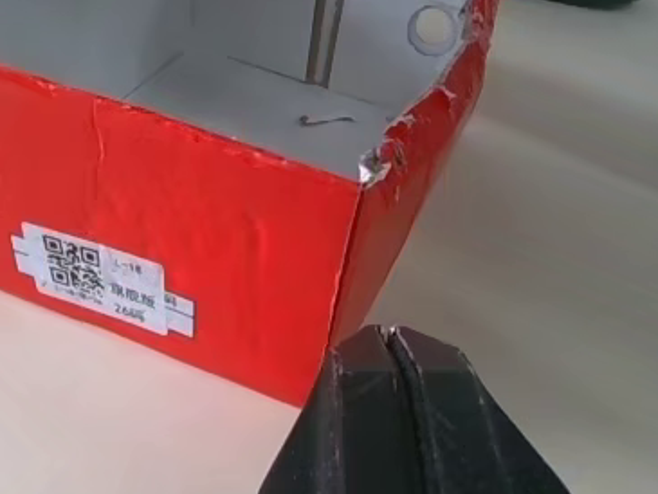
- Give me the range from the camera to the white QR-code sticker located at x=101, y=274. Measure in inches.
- Roughly 8.3 in.
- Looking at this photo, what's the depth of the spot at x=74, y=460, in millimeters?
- Maybe 191 mm.
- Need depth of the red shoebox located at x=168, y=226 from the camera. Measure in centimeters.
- I'd say 19.1 cm.
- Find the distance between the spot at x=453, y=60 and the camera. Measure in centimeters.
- It's 22.8 cm away.
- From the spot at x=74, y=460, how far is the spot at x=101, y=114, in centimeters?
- Around 9.3 cm, point to point.
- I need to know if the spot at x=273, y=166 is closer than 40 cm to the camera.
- Yep.
